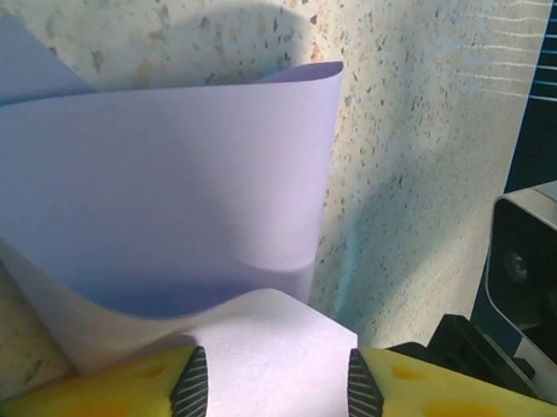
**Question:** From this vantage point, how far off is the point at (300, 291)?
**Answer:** 4.9 in

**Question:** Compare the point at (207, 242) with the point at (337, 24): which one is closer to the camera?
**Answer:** the point at (207, 242)

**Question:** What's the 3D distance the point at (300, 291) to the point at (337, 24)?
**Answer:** 2.8 in

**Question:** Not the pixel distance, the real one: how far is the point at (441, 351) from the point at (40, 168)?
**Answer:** 6.2 in

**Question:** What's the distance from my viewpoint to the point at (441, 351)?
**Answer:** 6.9 in

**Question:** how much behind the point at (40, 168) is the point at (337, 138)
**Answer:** 3.1 in

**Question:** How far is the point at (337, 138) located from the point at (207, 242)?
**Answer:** 2.5 in

